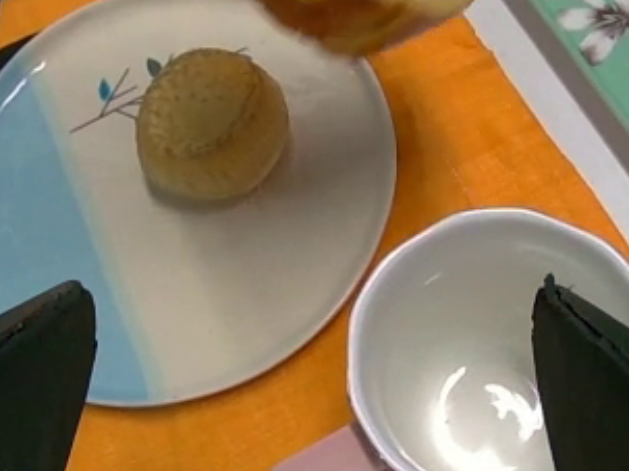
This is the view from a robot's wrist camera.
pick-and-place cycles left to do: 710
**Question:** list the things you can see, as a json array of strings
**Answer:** ["plate", "round brown baked-looking item", "blurry golden-brown item", "white bowl", "orange cloth", "pink object", "green surface with a flower print", "black gripper fingers"]

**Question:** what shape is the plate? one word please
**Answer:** round

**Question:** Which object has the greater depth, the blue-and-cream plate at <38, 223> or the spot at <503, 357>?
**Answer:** blue-and-cream plate

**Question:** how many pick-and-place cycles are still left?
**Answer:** 710 cycles

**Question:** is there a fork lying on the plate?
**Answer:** no, there isn't

